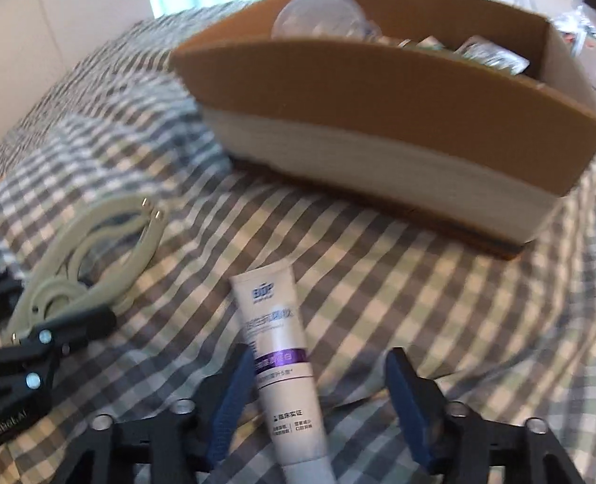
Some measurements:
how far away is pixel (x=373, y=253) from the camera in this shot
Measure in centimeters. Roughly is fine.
15 cm.
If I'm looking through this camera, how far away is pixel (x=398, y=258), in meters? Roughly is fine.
0.15 m.
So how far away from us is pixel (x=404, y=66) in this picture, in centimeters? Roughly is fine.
8 cm.
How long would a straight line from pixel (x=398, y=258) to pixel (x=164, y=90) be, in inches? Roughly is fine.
10 in.
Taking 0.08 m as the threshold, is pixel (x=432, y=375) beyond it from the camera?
Yes.
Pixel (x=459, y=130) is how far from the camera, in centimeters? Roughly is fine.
9 cm.
